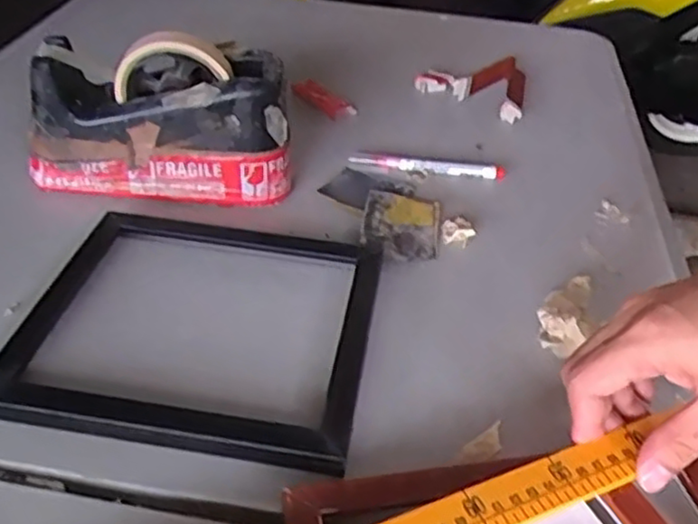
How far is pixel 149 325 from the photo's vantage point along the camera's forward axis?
1.537 feet

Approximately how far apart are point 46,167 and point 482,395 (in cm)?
38.4

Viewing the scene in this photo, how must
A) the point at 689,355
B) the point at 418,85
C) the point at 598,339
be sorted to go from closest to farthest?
the point at 689,355, the point at 598,339, the point at 418,85

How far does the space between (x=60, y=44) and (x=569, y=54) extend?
59.8 cm

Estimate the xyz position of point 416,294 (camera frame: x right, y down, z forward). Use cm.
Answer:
(4.8, 2.3, 49.7)

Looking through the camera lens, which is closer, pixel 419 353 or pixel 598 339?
pixel 598 339

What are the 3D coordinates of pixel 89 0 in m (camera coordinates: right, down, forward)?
(-0.324, -0.326, 0.872)

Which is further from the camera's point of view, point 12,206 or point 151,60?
point 12,206

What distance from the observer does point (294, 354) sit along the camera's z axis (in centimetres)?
45.1

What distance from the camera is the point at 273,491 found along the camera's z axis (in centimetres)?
37.1

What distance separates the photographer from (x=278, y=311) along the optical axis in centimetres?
48.3

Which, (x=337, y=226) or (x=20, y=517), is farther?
(x=337, y=226)

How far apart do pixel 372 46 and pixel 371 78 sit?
0.09 m

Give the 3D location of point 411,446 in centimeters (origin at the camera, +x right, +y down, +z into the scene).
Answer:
(3.5, 10.2, 38.5)

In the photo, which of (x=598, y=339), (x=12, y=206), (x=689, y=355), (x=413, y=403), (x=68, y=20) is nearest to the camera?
(x=689, y=355)

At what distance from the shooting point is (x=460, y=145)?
0.68 meters

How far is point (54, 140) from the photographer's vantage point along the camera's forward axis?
54.4cm

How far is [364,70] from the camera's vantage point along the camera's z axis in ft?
2.63

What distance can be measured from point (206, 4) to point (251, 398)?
72.8 cm

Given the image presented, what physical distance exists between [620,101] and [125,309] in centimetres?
55.6

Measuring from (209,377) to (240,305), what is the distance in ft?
0.24

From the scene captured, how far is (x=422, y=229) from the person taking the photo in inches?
21.87

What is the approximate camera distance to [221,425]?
384mm
